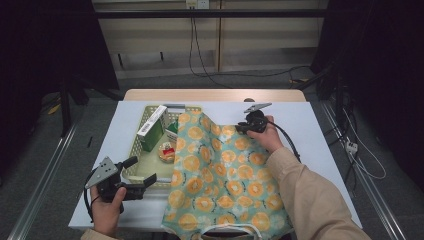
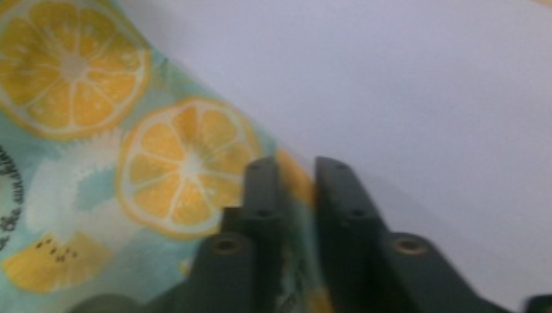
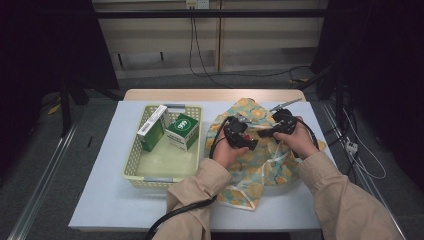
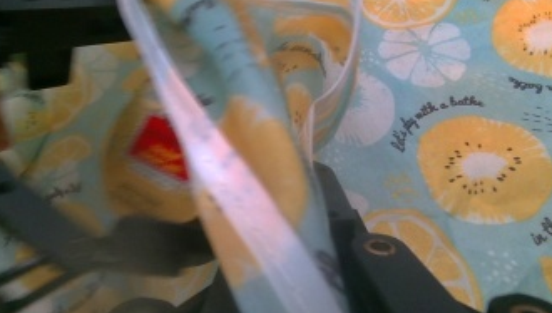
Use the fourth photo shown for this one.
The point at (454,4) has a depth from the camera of 0.19 m.
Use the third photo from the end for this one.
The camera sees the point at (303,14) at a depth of 0.16 m.
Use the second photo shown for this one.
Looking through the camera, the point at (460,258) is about 0.10 m away.
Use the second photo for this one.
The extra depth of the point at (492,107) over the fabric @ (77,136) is 0.03 m.
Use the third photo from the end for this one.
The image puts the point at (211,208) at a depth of 0.09 m.
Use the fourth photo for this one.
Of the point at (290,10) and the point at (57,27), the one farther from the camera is the point at (290,10).
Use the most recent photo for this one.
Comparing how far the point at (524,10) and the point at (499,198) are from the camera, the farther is the point at (524,10).
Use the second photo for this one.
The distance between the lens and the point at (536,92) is 0.13 m.
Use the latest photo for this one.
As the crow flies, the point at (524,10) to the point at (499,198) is 0.10 m.
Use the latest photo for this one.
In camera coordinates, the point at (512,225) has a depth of 0.15 m.
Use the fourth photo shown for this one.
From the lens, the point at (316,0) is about 0.18 m away.
